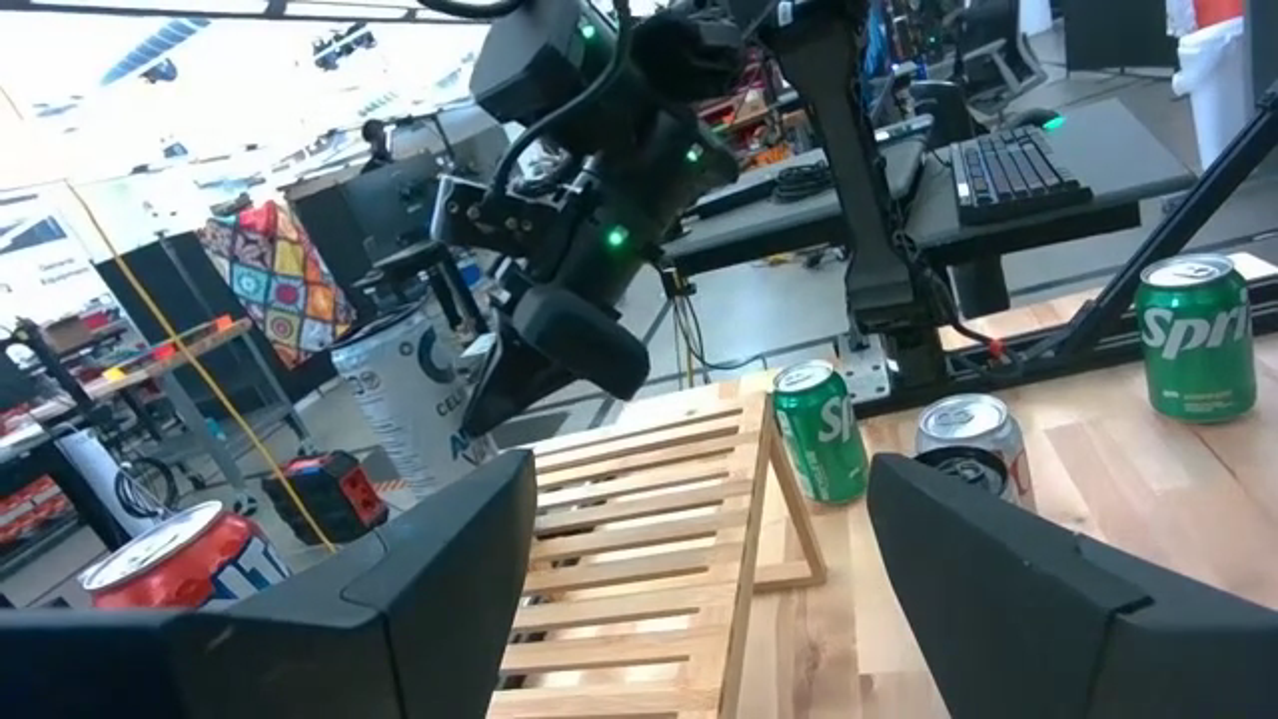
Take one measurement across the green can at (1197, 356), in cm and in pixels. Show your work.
True span ≈ 12.9 cm
Edges: (1187, 257), (1205, 422)
Span in pixels = √((1205 - 1187)² + (422 - 257)²) = 166 px
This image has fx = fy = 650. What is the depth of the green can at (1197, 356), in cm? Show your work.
Distance = focal length × true span / span in pixels = 650 × 12.9 / 166 = 50.5 cm
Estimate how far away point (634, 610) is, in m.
0.30
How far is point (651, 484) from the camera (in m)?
0.41
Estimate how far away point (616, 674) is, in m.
0.29
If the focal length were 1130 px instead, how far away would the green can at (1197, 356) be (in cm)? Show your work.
Distance = focal length × true span / span in pixels = 1130 × 12.9 / 166 = 87.8 cm
